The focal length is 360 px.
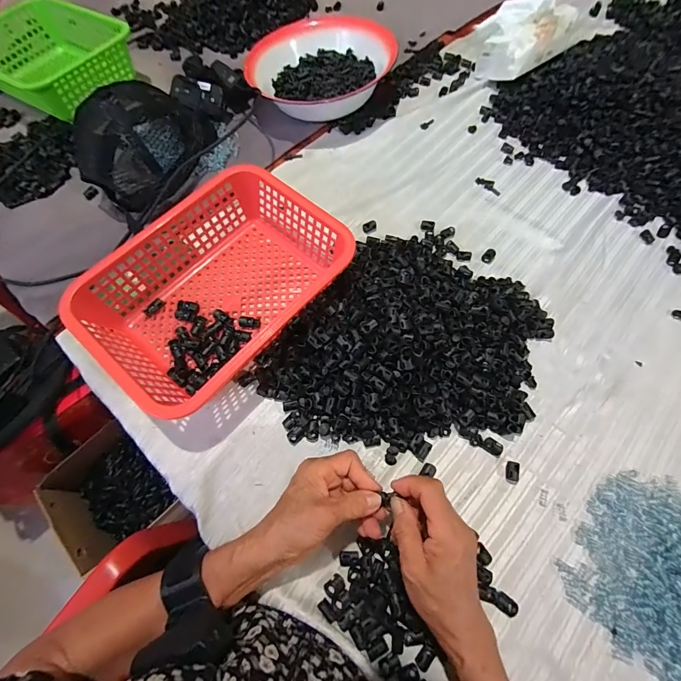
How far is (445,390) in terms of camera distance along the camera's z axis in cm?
40.0

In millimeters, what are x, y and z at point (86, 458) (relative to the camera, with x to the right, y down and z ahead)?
(-528, 245, 751)

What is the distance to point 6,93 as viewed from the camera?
0.683 m

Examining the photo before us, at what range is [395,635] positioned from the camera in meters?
0.336

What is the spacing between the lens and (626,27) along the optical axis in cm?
72.1

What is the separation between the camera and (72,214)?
1.702 ft

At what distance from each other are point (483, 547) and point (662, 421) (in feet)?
0.837

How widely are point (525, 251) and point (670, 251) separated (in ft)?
0.631

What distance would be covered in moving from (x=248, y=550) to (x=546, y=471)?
12.45 inches

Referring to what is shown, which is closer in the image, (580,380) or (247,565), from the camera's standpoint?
(247,565)

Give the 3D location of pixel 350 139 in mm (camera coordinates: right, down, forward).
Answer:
(17, -346, 621)

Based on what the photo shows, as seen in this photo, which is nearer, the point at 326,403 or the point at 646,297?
the point at 326,403

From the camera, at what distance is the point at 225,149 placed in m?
0.609

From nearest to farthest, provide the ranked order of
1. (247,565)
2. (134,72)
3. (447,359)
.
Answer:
(247,565), (447,359), (134,72)

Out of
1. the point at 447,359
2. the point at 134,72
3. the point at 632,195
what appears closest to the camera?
the point at 447,359

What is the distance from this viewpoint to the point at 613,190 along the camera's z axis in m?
0.546

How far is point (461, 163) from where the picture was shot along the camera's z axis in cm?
58.7

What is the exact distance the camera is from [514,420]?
1.321 feet

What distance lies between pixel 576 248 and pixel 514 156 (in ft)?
0.639

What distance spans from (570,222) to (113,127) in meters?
0.676

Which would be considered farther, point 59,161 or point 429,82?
point 429,82

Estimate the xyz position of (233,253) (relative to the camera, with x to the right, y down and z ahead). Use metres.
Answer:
(-0.155, -0.127, 0.524)

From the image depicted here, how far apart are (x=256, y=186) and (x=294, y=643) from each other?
0.504 meters
